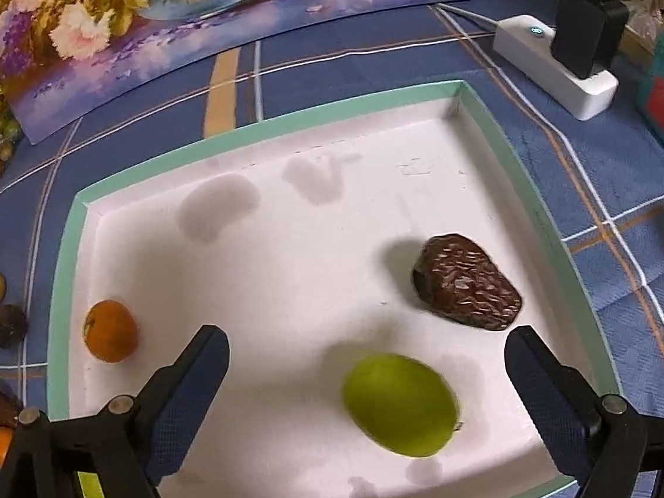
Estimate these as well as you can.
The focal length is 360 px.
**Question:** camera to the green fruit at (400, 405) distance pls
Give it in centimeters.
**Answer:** 12.2 cm

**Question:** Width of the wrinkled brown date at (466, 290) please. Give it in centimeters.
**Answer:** 3.5 cm

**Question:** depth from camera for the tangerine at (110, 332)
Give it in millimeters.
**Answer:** 156 mm

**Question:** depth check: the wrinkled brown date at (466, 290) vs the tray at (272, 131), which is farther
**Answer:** The tray

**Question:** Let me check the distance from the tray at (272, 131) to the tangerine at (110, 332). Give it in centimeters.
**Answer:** 15.6 cm

